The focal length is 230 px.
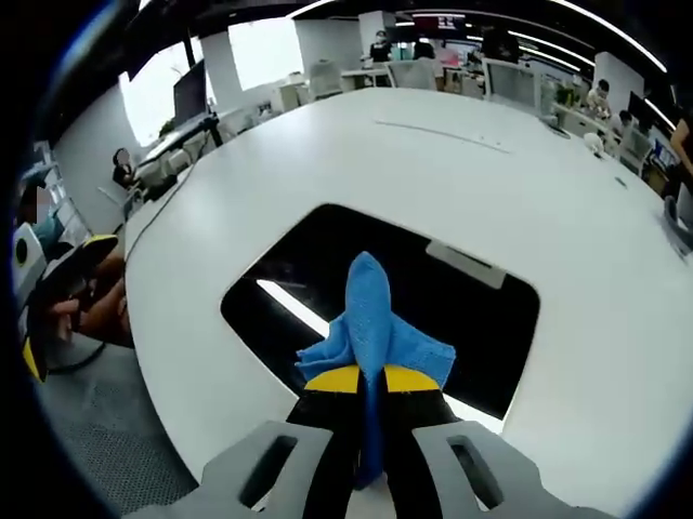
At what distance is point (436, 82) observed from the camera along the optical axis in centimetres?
136.5

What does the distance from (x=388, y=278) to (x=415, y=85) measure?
2.06m

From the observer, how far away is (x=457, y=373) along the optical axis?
118 millimetres

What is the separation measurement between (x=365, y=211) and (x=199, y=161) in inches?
24.17

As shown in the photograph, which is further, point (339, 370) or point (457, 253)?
point (457, 253)

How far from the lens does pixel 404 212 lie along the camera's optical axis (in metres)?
0.22

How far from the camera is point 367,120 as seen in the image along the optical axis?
45.5 centimetres

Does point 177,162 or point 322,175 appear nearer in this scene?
point 322,175

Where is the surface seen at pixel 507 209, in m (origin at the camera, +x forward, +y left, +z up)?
(0.213, -0.164, 0.062)

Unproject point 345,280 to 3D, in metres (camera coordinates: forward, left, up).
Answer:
(0.173, 0.011, -0.012)

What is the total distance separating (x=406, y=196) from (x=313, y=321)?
166mm

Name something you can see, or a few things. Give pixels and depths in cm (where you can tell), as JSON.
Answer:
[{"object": "crumpled cloth", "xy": [375, 324], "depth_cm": 11.2}, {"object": "smooth white tabletop", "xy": [455, 151], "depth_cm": 31.1}, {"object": "mirror", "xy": [432, 302]}]

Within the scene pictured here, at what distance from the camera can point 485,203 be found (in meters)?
0.22

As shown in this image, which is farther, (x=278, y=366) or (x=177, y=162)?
(x=177, y=162)

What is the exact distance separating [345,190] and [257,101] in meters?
5.22

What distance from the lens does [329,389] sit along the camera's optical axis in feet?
0.27

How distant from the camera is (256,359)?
139mm

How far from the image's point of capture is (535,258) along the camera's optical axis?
16.7 centimetres
